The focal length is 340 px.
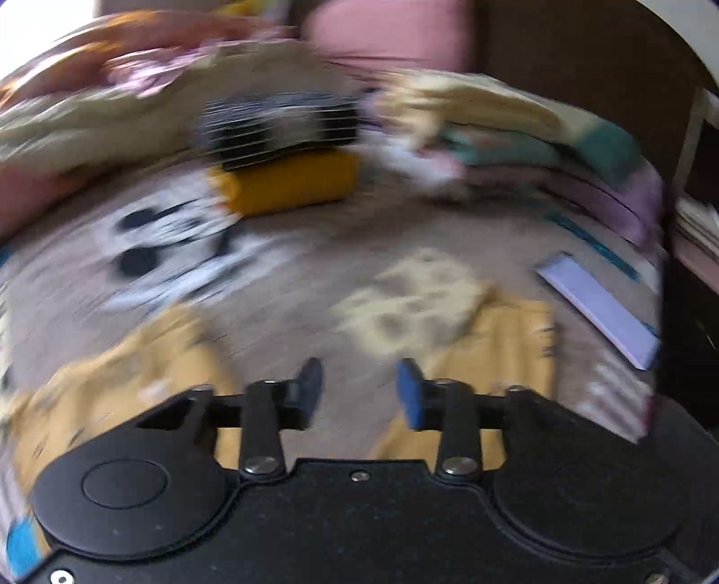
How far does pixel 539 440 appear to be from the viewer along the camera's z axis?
6.2 centimetres

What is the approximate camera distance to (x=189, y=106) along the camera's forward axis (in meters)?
0.49

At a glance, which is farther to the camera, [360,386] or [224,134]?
[224,134]

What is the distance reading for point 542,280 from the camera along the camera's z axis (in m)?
0.31

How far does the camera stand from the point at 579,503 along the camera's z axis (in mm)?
40

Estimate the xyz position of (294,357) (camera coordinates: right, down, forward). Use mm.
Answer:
(-49, 50, 237)

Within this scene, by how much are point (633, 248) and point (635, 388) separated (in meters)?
0.28

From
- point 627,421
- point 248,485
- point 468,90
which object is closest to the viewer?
point 248,485

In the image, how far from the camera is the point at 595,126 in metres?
0.46

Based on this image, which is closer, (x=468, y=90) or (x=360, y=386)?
(x=360, y=386)

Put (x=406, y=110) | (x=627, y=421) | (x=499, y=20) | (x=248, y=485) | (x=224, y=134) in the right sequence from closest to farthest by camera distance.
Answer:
(x=248, y=485) → (x=627, y=421) → (x=224, y=134) → (x=406, y=110) → (x=499, y=20)

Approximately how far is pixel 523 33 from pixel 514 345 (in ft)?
2.72

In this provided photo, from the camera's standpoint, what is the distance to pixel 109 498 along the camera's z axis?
3.8 centimetres

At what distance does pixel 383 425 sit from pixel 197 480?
6.57 inches

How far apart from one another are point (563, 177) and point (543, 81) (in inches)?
15.58

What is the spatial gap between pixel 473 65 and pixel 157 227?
82.2 centimetres

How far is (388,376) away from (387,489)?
18.0 centimetres

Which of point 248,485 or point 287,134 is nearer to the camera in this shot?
point 248,485

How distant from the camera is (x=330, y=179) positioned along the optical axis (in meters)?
0.37

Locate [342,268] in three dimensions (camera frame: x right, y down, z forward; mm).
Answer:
(-18, -19, 310)

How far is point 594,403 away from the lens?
8.30 inches

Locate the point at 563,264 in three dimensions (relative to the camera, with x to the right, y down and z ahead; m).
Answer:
(0.226, -0.028, 0.325)

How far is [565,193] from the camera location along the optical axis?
0.44m
